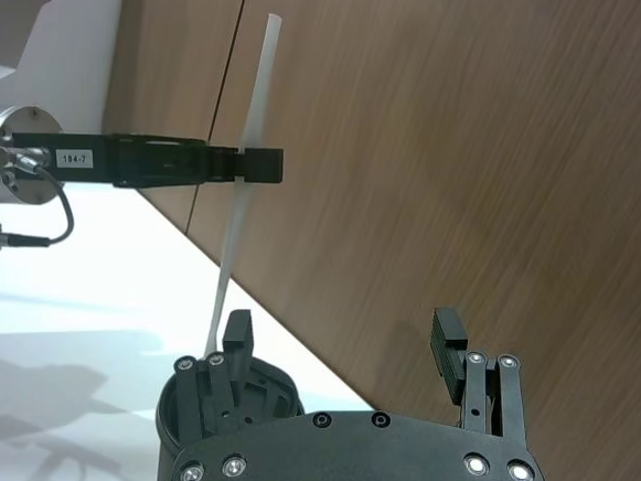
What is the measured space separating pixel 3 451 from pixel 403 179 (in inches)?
14.70

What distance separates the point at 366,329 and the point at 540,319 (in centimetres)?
16.9

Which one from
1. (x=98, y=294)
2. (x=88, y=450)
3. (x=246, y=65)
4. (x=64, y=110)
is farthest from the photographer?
(x=64, y=110)

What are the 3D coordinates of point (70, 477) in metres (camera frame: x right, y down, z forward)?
(-0.168, 0.159, 0.289)

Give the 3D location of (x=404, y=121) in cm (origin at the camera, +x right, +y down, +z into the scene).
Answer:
(7.8, -11.1, 40.4)

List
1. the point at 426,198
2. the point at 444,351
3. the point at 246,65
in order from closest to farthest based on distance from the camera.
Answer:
the point at 444,351, the point at 426,198, the point at 246,65

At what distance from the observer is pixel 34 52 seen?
2.320 feet

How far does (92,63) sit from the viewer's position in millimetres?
774

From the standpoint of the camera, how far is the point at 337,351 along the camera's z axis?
48.0 centimetres

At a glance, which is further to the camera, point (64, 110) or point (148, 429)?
point (64, 110)

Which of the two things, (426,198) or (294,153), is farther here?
(294,153)

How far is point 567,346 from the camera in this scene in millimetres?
326

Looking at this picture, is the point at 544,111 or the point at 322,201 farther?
the point at 322,201

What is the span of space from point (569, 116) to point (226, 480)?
327 mm

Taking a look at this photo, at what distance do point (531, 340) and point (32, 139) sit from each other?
362 millimetres

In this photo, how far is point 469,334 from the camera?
37.7cm

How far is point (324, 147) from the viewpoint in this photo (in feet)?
1.54

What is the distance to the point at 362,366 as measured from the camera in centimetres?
45.8

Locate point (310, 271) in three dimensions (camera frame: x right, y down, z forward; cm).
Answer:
(-1.1, 3.6, 49.7)

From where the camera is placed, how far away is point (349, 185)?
17.79 inches

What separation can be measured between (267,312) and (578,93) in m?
0.40

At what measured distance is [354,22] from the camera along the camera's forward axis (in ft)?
1.42
